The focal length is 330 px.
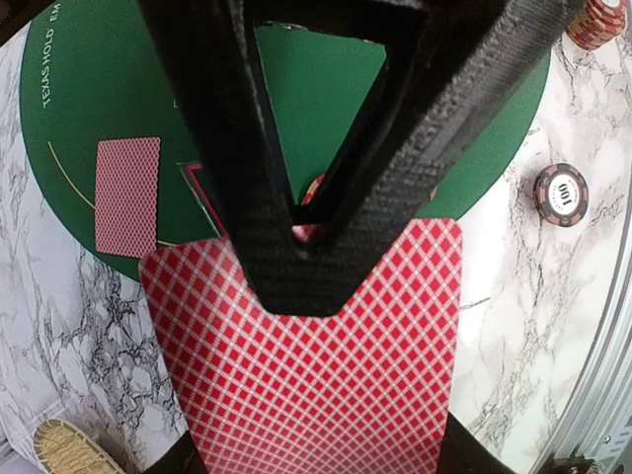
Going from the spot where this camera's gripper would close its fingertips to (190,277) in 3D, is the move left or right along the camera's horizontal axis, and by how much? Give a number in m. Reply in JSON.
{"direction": "left", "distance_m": 0.024}

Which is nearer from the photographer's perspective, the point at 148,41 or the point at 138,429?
the point at 148,41

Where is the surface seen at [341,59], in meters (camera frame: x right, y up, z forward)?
(0.012, 0.116, 0.188)

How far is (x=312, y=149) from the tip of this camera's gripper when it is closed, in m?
0.154

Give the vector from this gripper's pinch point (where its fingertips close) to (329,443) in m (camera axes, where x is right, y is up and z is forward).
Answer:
(0.001, 0.008, -0.026)

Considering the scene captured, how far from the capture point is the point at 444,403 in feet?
0.212

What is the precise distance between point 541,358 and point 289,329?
0.237 metres

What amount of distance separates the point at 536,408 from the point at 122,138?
0.390 metres

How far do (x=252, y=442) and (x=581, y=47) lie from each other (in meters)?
0.299

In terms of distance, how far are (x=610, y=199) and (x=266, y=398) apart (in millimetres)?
263

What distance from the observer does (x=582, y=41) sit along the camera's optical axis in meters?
0.160

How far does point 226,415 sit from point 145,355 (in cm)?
22.7

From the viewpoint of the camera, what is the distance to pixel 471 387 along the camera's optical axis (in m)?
0.214

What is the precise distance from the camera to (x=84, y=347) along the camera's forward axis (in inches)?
9.79

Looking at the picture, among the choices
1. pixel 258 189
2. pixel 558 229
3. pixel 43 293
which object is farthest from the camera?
pixel 43 293

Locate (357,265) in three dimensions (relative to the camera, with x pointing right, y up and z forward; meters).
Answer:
(0.006, -0.003, 0.054)

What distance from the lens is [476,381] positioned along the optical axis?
8.38 inches

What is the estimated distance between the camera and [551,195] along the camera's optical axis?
0.172m

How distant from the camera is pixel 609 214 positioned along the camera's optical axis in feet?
0.600

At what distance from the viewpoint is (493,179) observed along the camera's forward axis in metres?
0.189

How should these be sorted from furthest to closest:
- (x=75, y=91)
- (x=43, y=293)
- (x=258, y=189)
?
(x=43, y=293)
(x=75, y=91)
(x=258, y=189)

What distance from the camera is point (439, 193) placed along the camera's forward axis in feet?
0.638

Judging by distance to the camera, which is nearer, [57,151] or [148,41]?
[148,41]

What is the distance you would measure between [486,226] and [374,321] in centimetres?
16.8

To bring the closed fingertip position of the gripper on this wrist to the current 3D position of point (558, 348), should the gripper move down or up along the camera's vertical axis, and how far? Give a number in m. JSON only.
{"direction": "down", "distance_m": 0.027}

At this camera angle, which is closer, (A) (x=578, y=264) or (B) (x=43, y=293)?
(A) (x=578, y=264)

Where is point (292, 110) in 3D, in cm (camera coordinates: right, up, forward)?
(-1.8, 8.3, 19.7)
